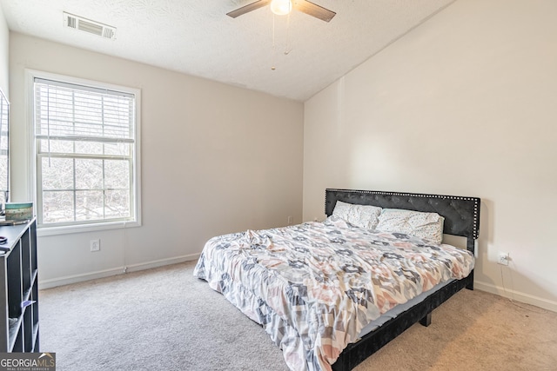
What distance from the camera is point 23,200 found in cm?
254

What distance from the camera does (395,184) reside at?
3.52 metres

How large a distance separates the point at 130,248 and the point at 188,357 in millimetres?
1947

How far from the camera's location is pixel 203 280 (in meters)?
2.92

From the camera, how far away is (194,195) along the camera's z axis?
3.61m

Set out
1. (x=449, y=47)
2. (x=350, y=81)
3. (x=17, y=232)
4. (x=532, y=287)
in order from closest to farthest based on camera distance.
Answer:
(x=17, y=232), (x=532, y=287), (x=449, y=47), (x=350, y=81)

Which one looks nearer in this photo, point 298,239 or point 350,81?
point 298,239

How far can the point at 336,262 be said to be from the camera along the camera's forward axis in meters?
2.10

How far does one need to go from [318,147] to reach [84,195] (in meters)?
3.51

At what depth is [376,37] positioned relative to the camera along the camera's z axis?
328 cm

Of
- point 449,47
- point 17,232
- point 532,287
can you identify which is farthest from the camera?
point 449,47

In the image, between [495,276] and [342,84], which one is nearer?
[495,276]

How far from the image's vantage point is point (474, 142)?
2836 millimetres

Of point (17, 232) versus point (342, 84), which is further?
point (342, 84)

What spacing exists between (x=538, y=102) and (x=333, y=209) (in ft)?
8.52

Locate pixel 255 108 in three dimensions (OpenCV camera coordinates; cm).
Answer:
(-38, -128, 416)

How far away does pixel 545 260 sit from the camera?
95.7 inches

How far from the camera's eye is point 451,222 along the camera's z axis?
291 centimetres

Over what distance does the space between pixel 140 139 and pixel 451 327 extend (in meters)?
3.77

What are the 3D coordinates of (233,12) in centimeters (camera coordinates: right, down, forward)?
(-37, -144, 209)

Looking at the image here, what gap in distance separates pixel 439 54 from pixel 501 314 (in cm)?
289

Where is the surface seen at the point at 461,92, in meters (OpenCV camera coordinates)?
(2.12, -1.08, 2.91)

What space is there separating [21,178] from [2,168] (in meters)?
0.81
